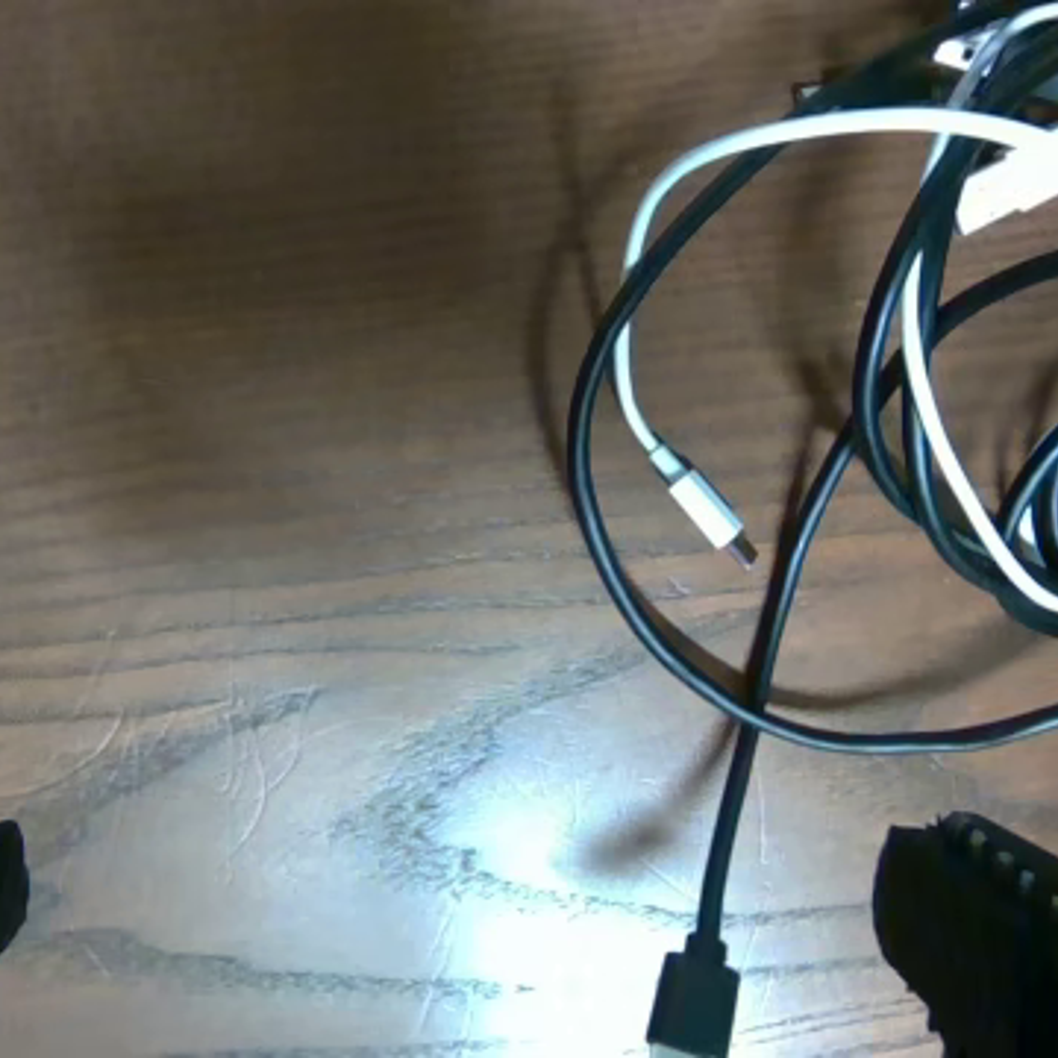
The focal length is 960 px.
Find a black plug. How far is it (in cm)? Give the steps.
Location: (695, 1003)
Edges: (655, 992), (737, 1002)
Apparent span = √((737 - 655)² + (1002 - 992)²) = 83 px
Physical span ≈ 1.7 cm
Distance from the camera = focal length × physical span / apparent span = 960 × 1.7 / 83 = 19.7 cm
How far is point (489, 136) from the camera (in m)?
0.201
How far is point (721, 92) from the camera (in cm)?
20.3
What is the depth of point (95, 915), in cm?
20.9
